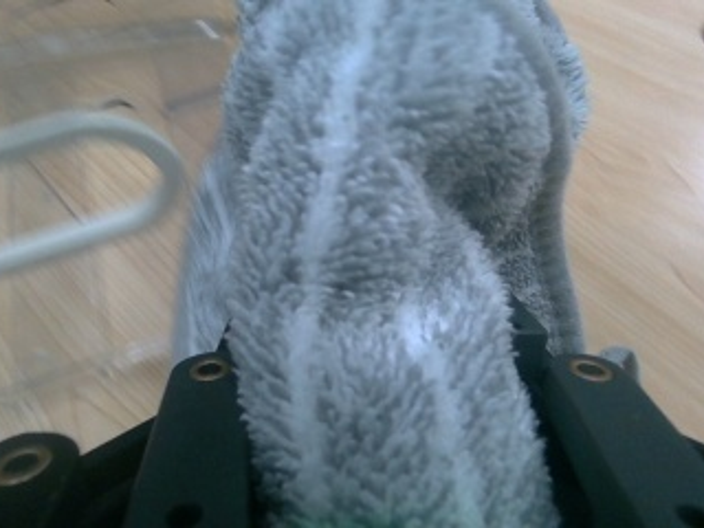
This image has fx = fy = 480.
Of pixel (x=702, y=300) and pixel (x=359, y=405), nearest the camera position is pixel (x=359, y=405).
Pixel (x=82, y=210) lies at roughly 0.252 m from the camera.
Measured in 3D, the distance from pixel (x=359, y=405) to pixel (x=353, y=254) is 0.020 m.
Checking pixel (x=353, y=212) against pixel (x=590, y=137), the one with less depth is pixel (x=353, y=212).
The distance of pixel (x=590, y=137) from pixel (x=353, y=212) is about 0.251 m.
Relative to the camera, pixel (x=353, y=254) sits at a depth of 0.066 m.
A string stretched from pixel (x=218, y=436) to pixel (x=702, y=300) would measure 0.237 m.
